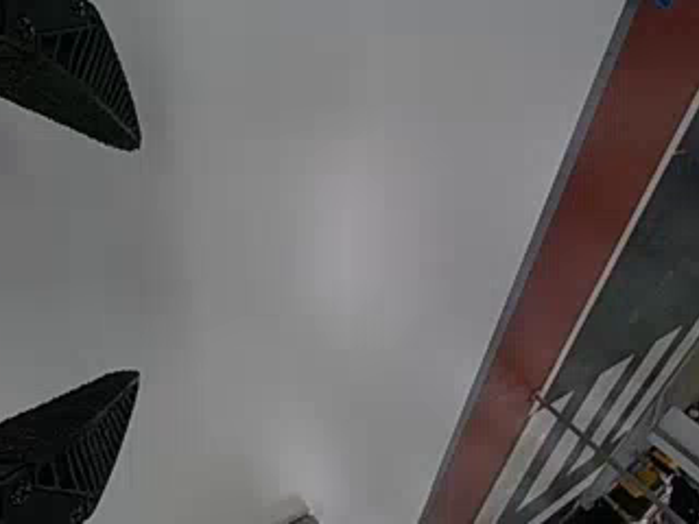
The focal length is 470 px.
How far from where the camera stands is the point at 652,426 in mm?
6119

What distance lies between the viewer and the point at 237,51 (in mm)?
227

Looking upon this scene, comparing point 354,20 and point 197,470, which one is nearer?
point 354,20

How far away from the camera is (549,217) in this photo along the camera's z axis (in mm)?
2211

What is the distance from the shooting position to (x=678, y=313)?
422.1cm

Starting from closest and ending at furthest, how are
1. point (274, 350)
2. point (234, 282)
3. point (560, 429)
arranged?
point (234, 282) < point (274, 350) < point (560, 429)

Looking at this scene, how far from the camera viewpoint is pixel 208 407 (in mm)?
350

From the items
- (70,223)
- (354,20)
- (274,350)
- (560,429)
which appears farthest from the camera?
(560,429)

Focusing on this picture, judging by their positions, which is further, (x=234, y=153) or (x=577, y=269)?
(x=577, y=269)

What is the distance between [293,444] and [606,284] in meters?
2.970

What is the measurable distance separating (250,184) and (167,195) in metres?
0.047

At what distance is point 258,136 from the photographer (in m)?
0.257

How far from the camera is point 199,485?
396 millimetres

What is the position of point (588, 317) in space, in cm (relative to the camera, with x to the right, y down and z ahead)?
(150.3, 35.1, 305.7)

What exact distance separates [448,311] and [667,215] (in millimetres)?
3065

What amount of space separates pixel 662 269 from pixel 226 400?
12.391 feet

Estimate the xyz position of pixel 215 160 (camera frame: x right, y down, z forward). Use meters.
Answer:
(-0.072, -0.055, 0.250)

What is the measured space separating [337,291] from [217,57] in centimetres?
19.3

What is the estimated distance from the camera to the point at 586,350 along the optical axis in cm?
333.6

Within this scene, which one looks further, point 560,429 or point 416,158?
point 560,429

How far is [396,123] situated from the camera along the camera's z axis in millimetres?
307

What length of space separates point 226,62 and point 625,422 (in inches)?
242.64

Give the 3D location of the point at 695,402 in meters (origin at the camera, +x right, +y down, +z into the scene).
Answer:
(4.913, 2.004, 6.953)
